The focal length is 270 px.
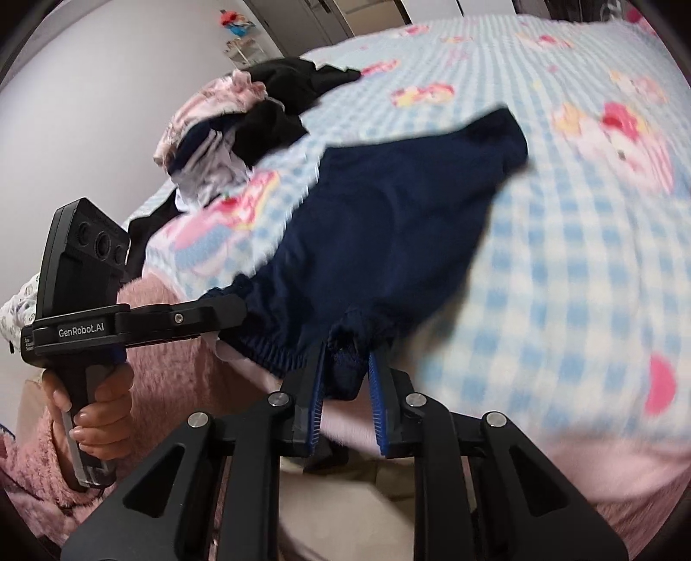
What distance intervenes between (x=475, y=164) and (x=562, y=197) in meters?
0.080

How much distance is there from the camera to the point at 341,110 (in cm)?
40.9

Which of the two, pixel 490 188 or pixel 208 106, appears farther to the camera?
pixel 208 106

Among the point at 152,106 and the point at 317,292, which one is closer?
the point at 317,292

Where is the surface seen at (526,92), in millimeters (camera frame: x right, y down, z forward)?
(262, -272, 240)

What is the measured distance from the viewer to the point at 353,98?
1.434ft

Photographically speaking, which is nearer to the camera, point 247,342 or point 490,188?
point 247,342

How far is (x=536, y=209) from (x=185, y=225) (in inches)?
15.00

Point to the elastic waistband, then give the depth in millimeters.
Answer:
(277, 354), 147 millimeters

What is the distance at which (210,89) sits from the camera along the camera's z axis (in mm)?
396

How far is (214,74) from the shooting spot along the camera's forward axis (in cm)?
165.0

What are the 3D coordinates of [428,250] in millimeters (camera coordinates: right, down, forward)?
(53, -19, 161)

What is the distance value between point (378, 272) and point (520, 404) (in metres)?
0.118

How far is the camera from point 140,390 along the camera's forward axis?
193mm

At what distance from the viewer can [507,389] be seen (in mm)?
117

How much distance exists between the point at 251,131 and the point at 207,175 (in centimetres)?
11.2

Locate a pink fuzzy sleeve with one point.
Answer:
(182,345)

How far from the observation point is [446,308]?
15.9 cm

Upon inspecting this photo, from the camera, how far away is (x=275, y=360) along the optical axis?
14.6 cm
